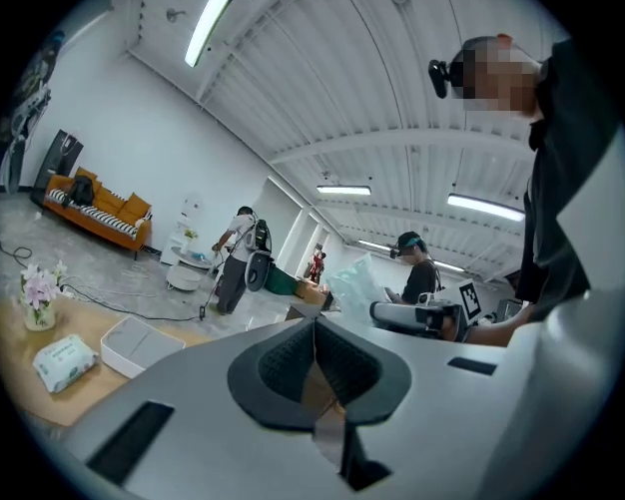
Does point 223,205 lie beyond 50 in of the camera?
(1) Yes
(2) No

(1)

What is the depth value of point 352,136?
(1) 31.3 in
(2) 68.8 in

(2)

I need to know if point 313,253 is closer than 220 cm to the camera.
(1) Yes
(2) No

(2)

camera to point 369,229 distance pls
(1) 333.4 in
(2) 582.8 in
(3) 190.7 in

(3)

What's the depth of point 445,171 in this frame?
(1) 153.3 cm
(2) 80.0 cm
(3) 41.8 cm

(1)

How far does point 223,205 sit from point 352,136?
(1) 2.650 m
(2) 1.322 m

(1)

